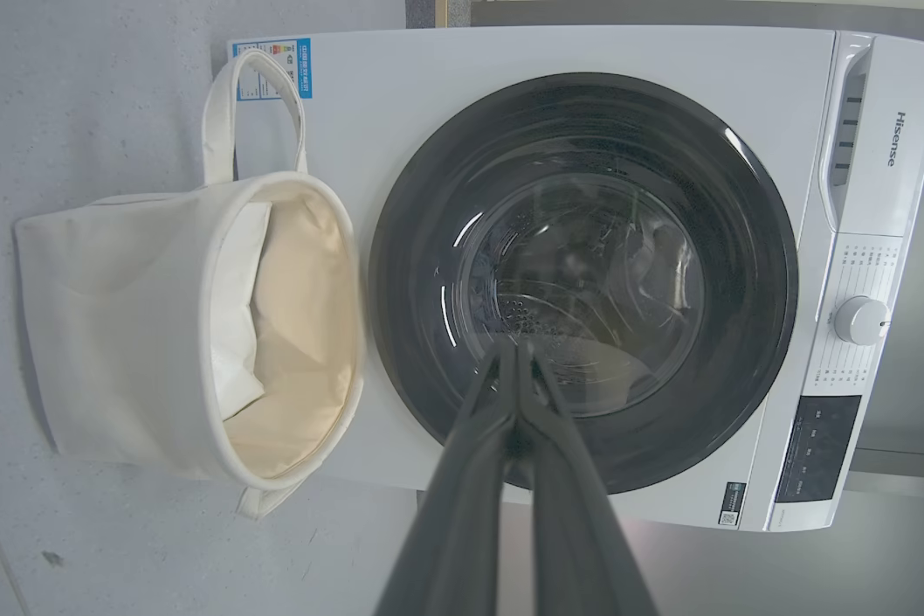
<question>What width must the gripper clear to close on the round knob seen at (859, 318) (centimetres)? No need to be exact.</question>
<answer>5</answer>
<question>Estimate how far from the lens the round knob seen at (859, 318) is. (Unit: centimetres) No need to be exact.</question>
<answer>46</answer>
